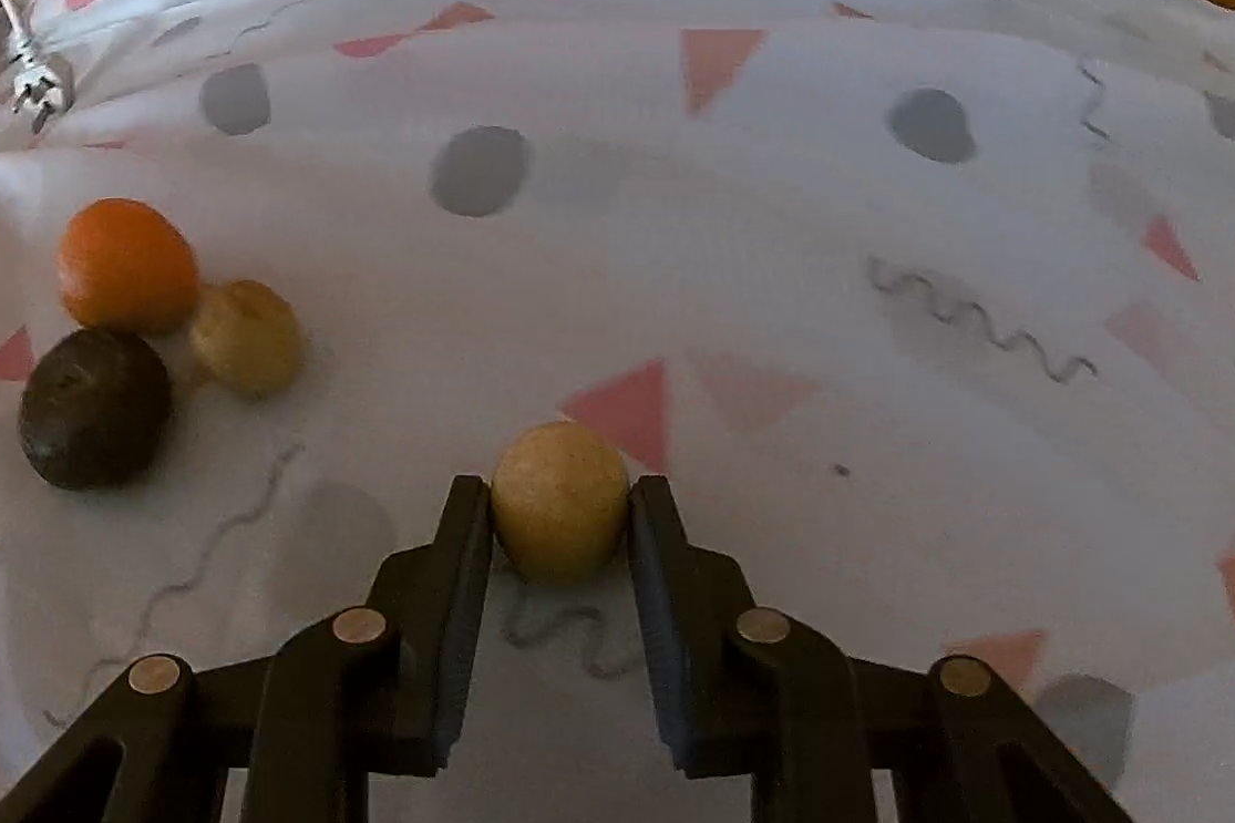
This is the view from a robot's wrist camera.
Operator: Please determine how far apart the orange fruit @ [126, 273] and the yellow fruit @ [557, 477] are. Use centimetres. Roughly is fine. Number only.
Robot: 12
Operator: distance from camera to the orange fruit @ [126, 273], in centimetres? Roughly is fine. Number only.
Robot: 14
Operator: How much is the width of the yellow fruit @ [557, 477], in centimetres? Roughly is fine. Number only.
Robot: 2
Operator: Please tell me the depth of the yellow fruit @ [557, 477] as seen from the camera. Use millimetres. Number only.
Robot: 110
